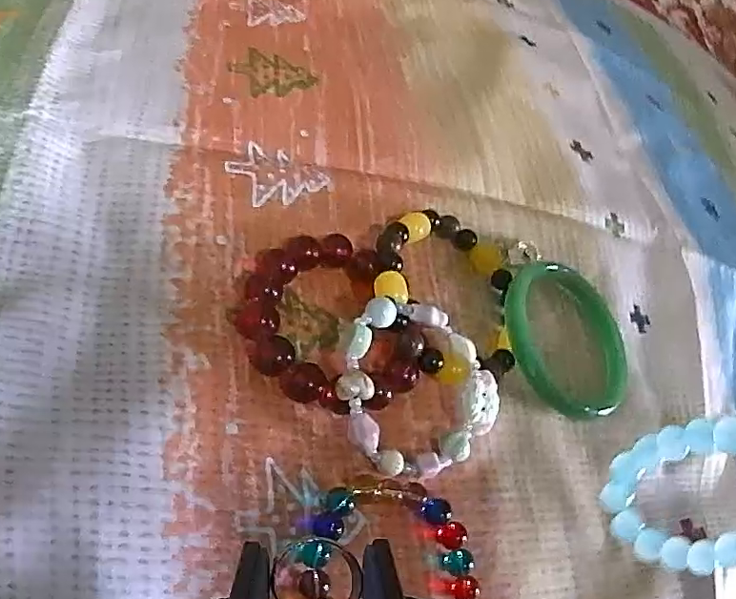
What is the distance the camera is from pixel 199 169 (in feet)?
0.728

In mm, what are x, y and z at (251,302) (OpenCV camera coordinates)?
(-39, 1, 196)

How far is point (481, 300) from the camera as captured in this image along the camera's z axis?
0.248m

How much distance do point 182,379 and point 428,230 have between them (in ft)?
0.395

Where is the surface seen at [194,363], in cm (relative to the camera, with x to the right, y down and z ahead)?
(-5.5, 1.9, 17.9)

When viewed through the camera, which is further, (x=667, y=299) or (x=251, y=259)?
(x=667, y=299)

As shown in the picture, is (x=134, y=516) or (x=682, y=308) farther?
(x=682, y=308)

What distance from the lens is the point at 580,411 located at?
0.761ft

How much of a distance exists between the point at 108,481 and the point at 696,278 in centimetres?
34.4

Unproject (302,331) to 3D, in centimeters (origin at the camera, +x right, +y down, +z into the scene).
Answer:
(-2.3, 1.1, 20.4)

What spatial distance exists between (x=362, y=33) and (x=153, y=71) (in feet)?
0.426

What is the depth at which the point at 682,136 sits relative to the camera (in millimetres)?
451

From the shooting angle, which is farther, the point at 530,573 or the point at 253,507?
the point at 530,573

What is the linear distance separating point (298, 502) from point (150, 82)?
18.9cm

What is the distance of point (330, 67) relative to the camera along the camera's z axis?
0.288 metres

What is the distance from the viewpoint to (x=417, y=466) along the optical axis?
19.2 centimetres

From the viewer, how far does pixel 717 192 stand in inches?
16.83

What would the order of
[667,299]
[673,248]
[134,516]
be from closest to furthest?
[134,516] → [667,299] → [673,248]

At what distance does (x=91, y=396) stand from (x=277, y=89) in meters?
0.171

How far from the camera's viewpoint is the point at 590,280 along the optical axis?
0.931ft

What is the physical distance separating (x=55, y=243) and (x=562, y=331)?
0.694ft

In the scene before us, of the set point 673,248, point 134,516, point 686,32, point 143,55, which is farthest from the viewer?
point 686,32

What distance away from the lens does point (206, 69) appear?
25.4 centimetres
